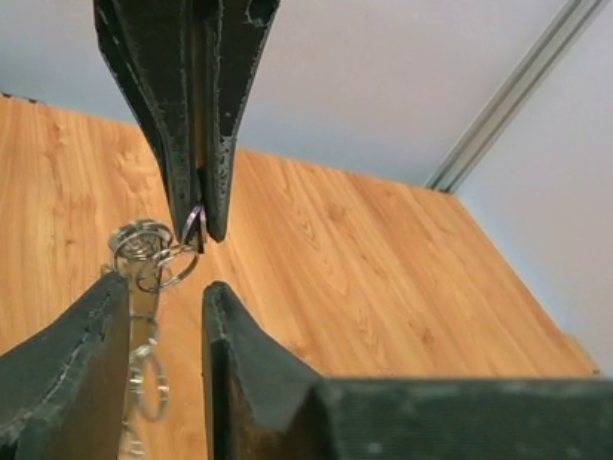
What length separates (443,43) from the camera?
2.895ft

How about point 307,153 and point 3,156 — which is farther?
point 307,153

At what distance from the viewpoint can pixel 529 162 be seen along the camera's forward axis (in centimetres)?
94.7

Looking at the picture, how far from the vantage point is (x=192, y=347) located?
0.517m

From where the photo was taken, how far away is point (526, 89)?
3.146 ft

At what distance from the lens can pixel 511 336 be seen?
2.580 ft

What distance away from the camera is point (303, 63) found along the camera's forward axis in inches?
32.58

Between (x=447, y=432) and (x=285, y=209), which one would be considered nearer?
(x=447, y=432)

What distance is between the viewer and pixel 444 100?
95.0 centimetres

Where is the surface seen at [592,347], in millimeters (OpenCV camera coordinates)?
(334, 140, 837)

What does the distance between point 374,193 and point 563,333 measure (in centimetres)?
28.4

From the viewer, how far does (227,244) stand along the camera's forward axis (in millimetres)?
644

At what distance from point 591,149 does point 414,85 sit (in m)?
0.233

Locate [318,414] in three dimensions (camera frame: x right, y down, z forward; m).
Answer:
(0.000, 0.011, 0.038)

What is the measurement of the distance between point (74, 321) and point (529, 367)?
2.349 feet

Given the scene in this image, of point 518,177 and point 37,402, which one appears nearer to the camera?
point 37,402

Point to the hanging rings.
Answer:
(140, 371)

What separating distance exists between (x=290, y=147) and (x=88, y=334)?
2.696 ft
